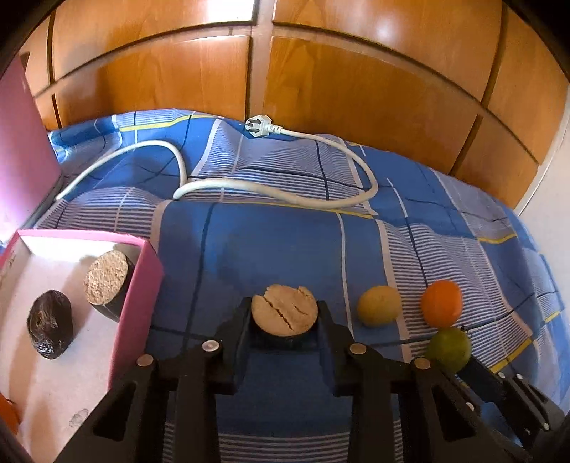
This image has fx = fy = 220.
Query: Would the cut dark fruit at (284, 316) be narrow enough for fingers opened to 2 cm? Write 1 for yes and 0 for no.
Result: 0
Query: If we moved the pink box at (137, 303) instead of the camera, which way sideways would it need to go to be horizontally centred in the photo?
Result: right
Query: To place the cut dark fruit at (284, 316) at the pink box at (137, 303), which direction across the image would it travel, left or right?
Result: left
